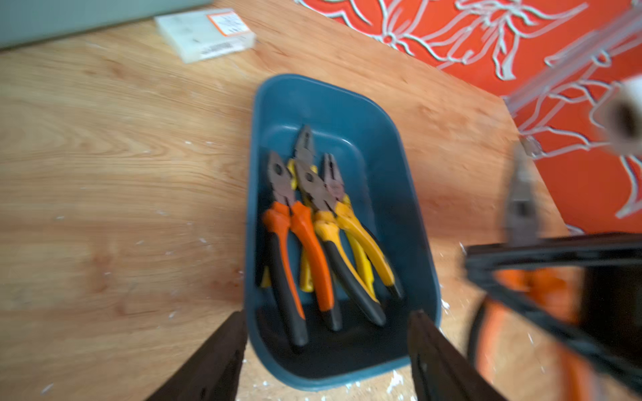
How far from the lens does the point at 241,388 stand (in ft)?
0.546

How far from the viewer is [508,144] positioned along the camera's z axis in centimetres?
54.3

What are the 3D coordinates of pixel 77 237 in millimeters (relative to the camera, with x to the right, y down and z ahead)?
(-178, 29, 161)

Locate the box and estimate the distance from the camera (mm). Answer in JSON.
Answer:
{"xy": [382, 146], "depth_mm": 271}

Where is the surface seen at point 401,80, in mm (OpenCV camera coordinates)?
(153, -212, 445)

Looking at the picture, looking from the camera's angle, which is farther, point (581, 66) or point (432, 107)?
point (581, 66)

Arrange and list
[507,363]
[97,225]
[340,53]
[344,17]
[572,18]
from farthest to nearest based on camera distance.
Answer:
[572,18] > [344,17] > [340,53] > [507,363] > [97,225]

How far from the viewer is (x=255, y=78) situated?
29.0cm

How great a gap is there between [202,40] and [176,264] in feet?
0.750

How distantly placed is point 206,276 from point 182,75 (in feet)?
0.671

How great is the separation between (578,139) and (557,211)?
0.213m

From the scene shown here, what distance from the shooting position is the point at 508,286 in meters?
0.126

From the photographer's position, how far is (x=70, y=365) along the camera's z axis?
5.42 inches

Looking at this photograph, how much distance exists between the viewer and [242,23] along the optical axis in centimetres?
29.0

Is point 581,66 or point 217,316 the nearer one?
point 217,316

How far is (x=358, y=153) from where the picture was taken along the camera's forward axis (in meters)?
0.300

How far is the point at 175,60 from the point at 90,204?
16.7 cm

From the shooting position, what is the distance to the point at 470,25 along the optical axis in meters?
0.491
